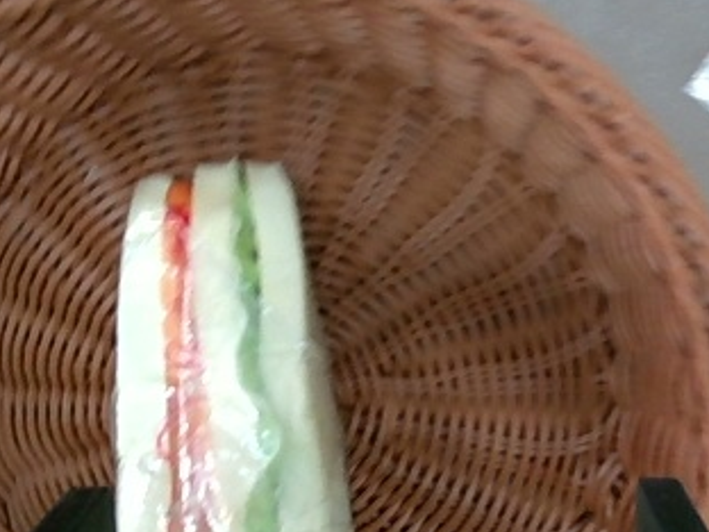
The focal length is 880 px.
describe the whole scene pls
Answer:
A sandwich with white bread and layers of red and green filling lies in a brown woven basket, seen from above. Dark gripper tips show at the bottom corners, and a grey surface is visible outside the basket at the top right.
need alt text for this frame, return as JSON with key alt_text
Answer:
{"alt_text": "A wrapped sandwich with red and green fillings lying in a round brown woven basket"}
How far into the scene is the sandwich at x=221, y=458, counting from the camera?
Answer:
Approximately 22.3 centimetres
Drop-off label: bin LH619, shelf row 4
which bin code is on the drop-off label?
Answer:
The bin code is LH619.
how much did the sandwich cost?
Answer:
Can't tell from the photo.
